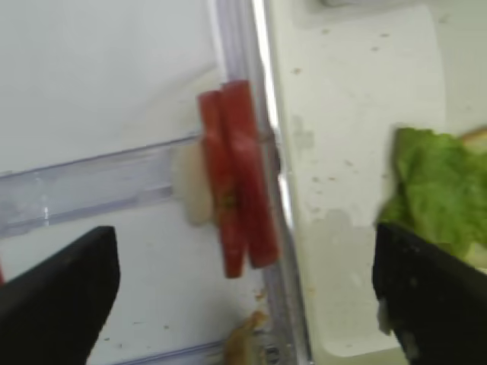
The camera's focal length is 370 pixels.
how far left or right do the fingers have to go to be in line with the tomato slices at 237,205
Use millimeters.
Just about 4 millimetres to the left.
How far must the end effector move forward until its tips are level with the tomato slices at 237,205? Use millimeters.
About 48 millimetres.
